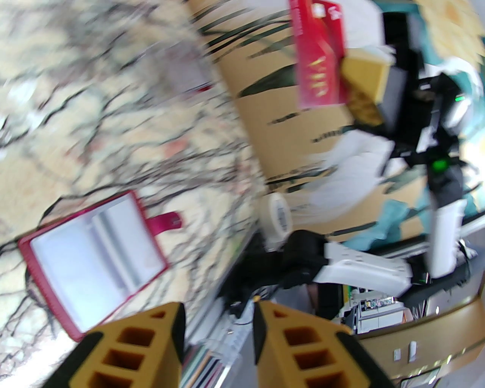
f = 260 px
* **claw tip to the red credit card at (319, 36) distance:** 173 mm
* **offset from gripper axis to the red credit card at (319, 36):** 79 mm right, then 110 mm up
